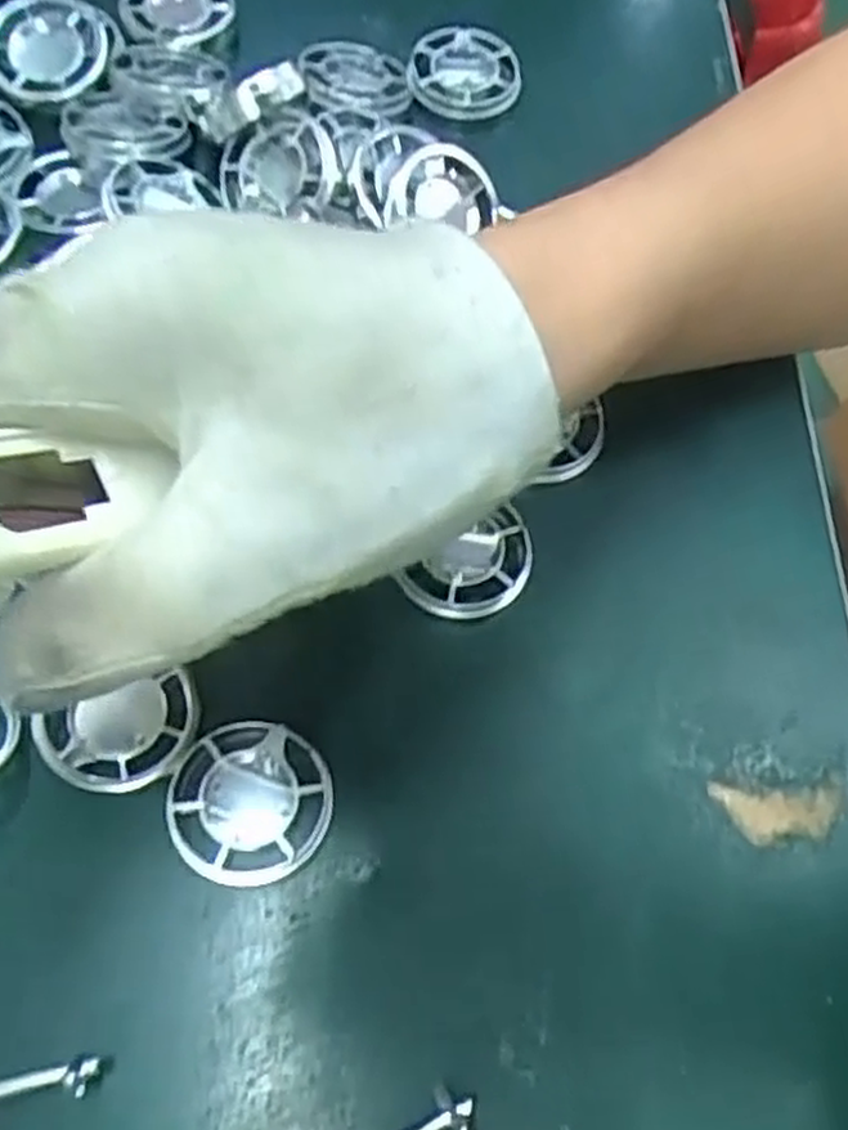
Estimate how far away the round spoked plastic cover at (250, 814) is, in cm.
24.2
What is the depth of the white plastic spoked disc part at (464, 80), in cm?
34.9
